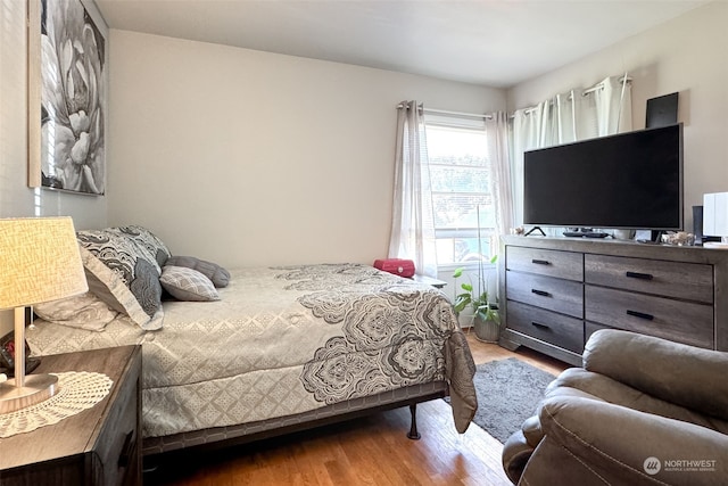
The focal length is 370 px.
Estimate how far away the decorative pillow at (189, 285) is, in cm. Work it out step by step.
Endpoints: (159, 281), (216, 289)
Physical size ≈ 28.8 cm
Size in pixels = √((216 − 159)² + (289 − 281)²) = 58 px
Distance from the camera = focal length × physical size ÷ size in pixels = 370 × 28.8 ÷ 58 = 183.7 cm
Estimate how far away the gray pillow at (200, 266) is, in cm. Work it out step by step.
Endpoints: (171, 256), (229, 282)
Physical size ≈ 40.1 cm
Size in pixels = √((229 − 171)² + (282 − 256)²) = 64 px
Distance from the camera = focal length × physical size ÷ size in pixels = 370 × 40.1 ÷ 64 = 231.8 cm
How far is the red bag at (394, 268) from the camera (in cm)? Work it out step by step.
Endpoints: (373, 265), (415, 269)
Physical size ≈ 37.7 cm
Size in pixels = √((415 − 373)² + (269 − 265)²) = 42 px
Distance from the camera = focal length × physical size ÷ size in pixels = 370 × 37.7 ÷ 42 = 332.1 cm
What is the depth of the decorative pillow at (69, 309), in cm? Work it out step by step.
Endpoints: (35, 305), (113, 319)
Physical size ≈ 32.0 cm
Size in pixels = √((113 − 35)² + (319 − 305)²) = 79 px
Distance from the camera = focal length × physical size ÷ size in pixels = 370 × 32.0 ÷ 79 = 149.9 cm
